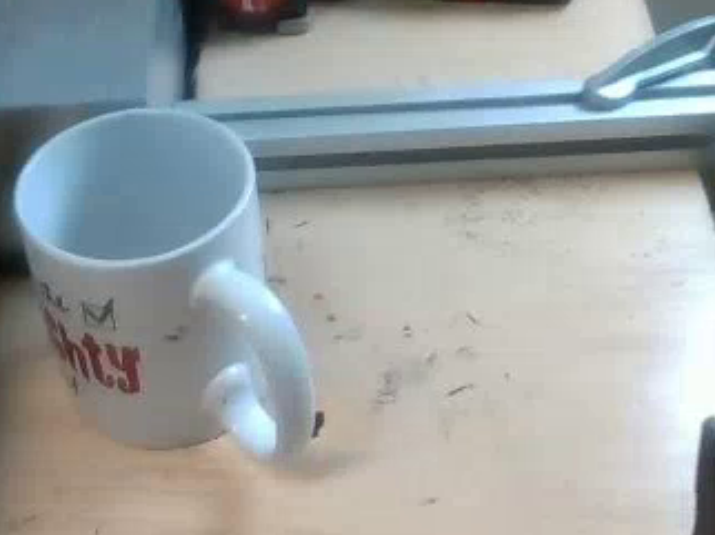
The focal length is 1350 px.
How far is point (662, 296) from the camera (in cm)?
52.5
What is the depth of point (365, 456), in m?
0.480
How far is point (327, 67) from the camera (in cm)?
64.8
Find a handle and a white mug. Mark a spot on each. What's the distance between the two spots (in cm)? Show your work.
Handle: pixel (276, 429), depth ≈ 44.7 cm
White mug: pixel (176, 345), depth ≈ 44.8 cm
Difference across the image ≈ 4.3 cm
Depth difference = 44.8 − 44.7 = 0.1 cm
Distance = √(difference across the image² + depth difference²) = √(4.3² + 0.1²) = 4.3 cm
